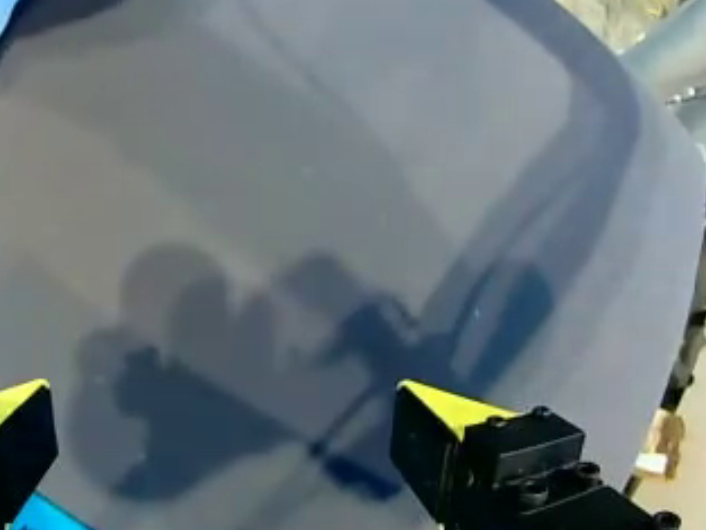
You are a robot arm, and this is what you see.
Of point (382, 287) and point (580, 258), which is a longer way from the camera?
point (580, 258)

Find the distance between point (57, 118) and the camera. Use cm.
28.2

How far back from the lens is point (477, 490)? Use cm.
8.1

For this image, determine the depth of point (495, 375). Use cm.
36.5

Find the distance between point (226, 310) and the camera. Use cm.
30.8

How far does point (113, 296) lie from the point of view of this shot? Use cm.
28.5

How much distance lies between point (382, 287) and point (477, 490), point to point? Use cm.
26.3

